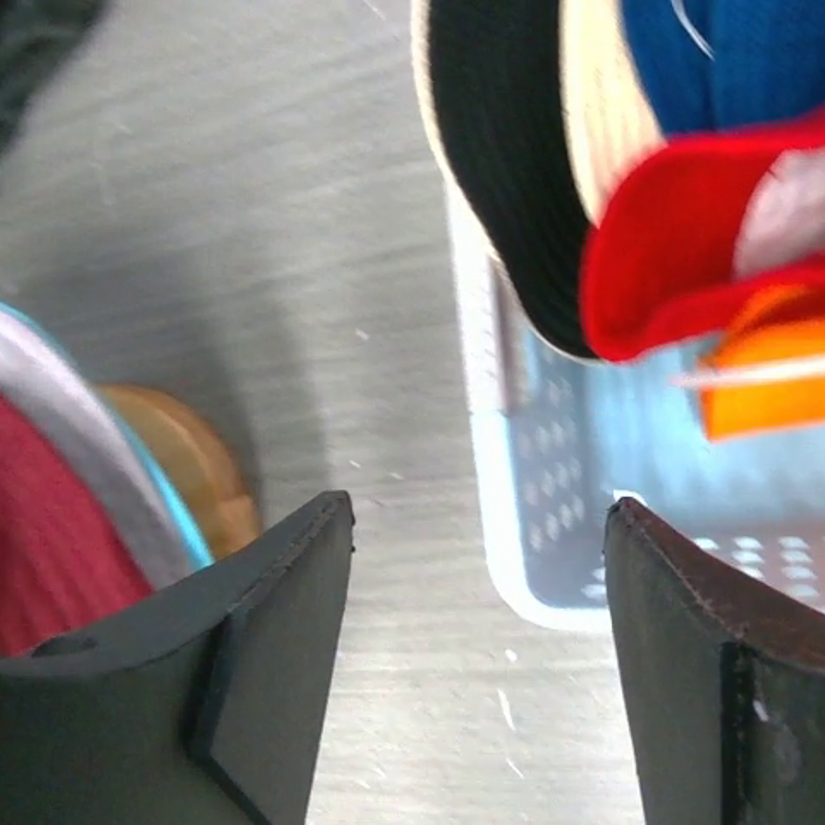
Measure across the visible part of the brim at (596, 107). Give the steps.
True span ≈ 2.4 cm
Edge pixels: (565, 113), (646, 98)
Span in the image = √((646 - 565)² + (113 - 98)²) = 82 px
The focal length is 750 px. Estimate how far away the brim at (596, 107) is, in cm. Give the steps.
Distance = focal length · true span / span in the image = 750 · 2.4 / 82 = 22.0 cm
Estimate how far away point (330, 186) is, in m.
0.329
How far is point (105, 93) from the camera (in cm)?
36.5
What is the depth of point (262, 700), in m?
0.091
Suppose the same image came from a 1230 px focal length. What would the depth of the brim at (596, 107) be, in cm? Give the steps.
Distance = focal length · true span / span in the image = 1230 · 2.4 / 82 = 36.0 cm
